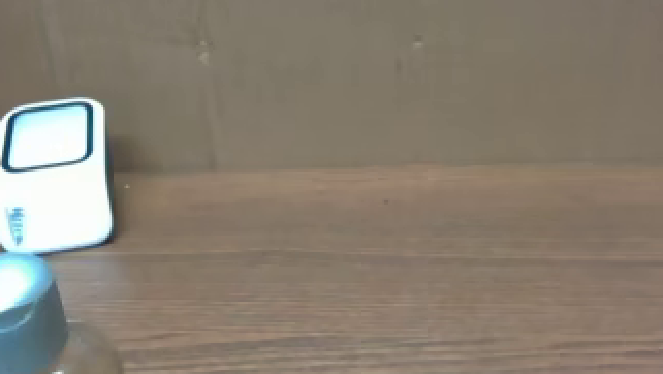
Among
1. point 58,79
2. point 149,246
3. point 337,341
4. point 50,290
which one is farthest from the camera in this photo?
point 58,79

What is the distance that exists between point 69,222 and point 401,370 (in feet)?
0.94

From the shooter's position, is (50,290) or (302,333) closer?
(50,290)

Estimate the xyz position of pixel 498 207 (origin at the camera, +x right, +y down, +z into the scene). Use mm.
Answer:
(134, 17, 551)

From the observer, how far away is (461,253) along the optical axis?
0.49m

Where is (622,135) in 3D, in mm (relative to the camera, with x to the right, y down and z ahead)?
(256, -46, 606)

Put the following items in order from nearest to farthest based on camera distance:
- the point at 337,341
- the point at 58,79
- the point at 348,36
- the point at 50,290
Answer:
1. the point at 50,290
2. the point at 337,341
3. the point at 348,36
4. the point at 58,79

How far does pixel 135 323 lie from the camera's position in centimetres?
43.2

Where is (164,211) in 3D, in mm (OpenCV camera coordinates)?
(-146, 22, 575)

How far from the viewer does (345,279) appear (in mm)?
467

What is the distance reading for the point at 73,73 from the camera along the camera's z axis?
628 mm

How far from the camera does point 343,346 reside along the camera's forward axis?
402 mm

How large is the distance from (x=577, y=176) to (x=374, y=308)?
0.26 metres

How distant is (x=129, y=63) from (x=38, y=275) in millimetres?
473

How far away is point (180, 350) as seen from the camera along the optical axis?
404 millimetres

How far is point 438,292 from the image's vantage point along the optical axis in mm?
449

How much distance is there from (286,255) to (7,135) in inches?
10.02

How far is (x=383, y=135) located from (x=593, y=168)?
0.616ft

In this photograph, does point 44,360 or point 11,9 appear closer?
point 44,360

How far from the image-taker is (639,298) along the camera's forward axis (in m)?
0.43

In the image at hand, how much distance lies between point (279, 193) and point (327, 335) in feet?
0.69

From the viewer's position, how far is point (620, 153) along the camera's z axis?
0.61m

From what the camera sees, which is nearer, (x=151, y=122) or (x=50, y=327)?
(x=50, y=327)
